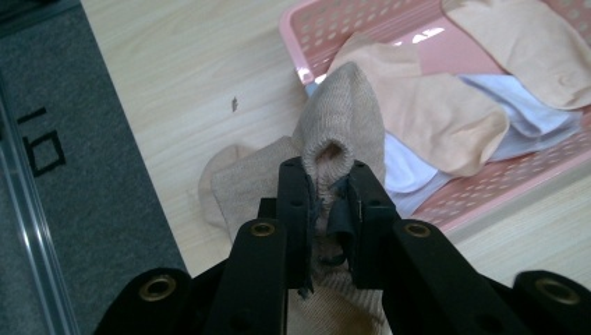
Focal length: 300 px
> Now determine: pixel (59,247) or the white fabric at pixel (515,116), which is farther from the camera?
pixel (59,247)
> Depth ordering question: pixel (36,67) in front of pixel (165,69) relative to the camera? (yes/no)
No
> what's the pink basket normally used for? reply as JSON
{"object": "pink basket", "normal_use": "holding and organizing small household items"}
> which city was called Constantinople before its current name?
Istanbul
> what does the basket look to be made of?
It looks like it's made of plastic.
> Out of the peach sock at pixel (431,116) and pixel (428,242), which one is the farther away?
peach sock at pixel (431,116)
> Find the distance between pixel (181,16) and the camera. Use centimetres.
33.9
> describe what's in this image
A black two-jaw gripper holds a beige-grey knit item over a light wood-look surface, next to a pink basket of socks and a dark grey panel.
